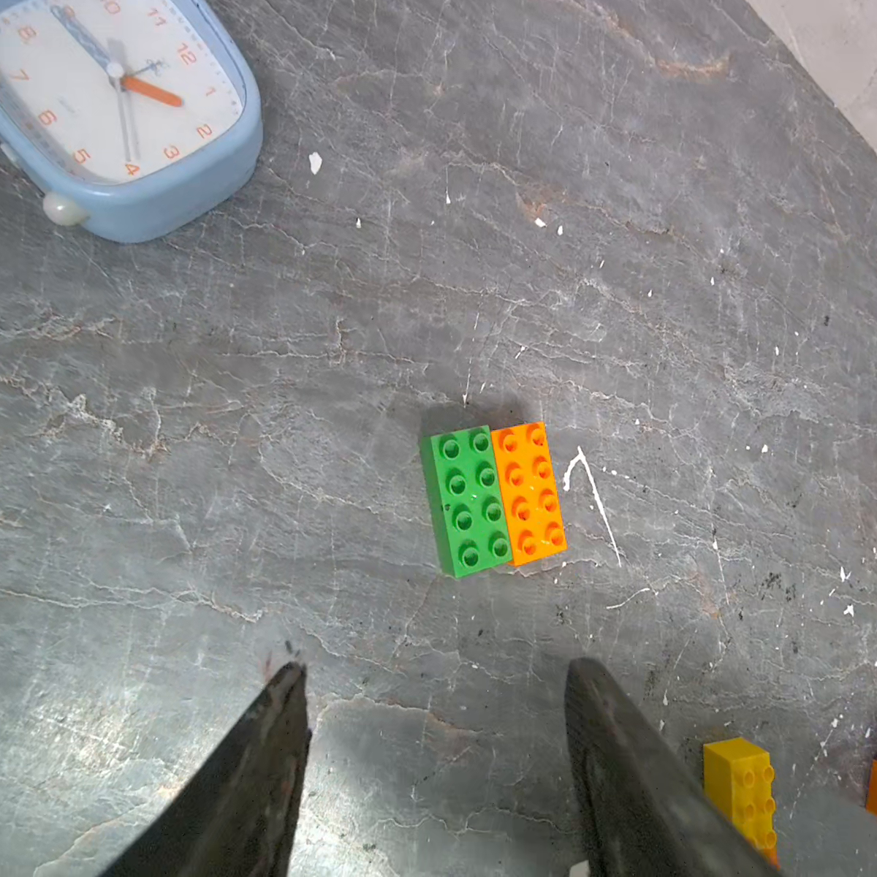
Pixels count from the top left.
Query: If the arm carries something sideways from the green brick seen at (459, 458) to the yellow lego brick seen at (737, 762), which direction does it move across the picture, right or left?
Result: right
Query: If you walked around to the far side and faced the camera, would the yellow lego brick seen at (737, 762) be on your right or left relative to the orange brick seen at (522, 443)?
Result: left
